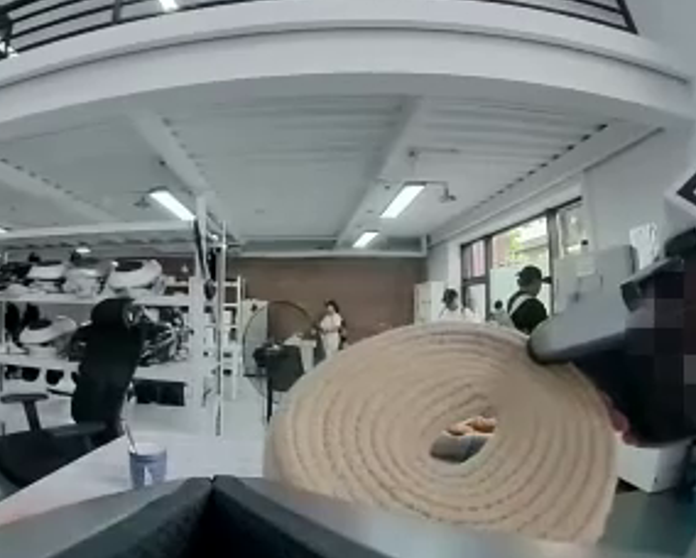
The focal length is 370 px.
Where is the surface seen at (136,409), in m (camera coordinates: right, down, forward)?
(-1.411, 0.928, 2.156)

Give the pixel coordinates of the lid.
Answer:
[452, 429]

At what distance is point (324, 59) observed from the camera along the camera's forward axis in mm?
1894

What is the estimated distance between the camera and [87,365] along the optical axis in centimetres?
145.7

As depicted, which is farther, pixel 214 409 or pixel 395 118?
pixel 395 118

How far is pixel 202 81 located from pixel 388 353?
6.853 ft

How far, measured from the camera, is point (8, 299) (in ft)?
5.342

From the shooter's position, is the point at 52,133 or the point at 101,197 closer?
the point at 52,133

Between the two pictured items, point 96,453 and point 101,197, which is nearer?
point 96,453

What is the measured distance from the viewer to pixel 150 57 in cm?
176.8

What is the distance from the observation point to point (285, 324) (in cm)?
620.3

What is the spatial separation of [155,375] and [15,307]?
1657 mm

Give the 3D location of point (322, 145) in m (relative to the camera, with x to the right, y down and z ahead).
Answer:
(-0.195, -1.234, 3.381)

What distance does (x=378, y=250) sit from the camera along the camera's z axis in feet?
20.670

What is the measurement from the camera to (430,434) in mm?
215

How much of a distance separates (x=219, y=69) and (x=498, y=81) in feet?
5.133

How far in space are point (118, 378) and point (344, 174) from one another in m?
3.368

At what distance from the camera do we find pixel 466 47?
2.014 metres
